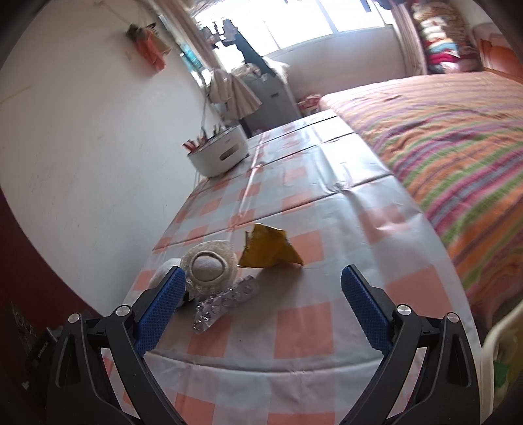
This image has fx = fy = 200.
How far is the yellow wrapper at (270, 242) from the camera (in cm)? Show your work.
True size ~ 4.7 cm
Edge pixels: (270, 226), (270, 266)
Apparent size = 266 - 226 = 40 px
Distance = focal length * true size / apparent size = 200 * 4.7 / 40 = 23.5 cm
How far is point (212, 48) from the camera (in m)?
1.275
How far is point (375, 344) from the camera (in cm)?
6.3
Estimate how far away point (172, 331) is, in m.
0.224
